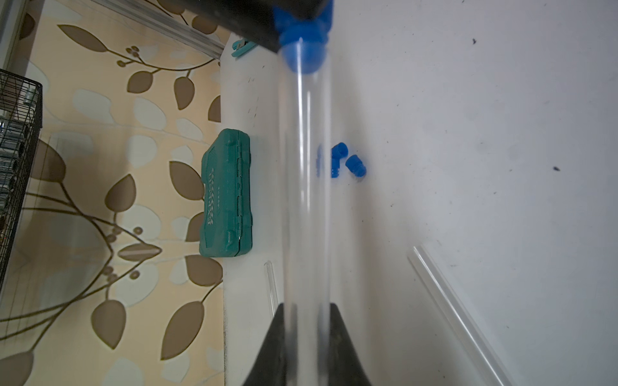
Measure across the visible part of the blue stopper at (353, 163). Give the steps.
True span ≈ 2.4 cm
Edge pixels: (348, 157), (364, 175)
Apparent span = √((364 - 348)² + (175 - 157)²) = 24 px
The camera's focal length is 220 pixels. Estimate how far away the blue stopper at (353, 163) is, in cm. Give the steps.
Depth = focal length · true span / apparent span = 220 · 2.4 / 24 = 22.0 cm
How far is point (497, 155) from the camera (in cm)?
14.8
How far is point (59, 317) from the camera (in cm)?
38.6
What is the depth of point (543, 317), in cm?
12.6
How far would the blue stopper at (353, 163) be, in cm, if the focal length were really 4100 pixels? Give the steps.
Depth = focal length · true span / apparent span = 4100 · 2.4 / 24 = 410.0 cm
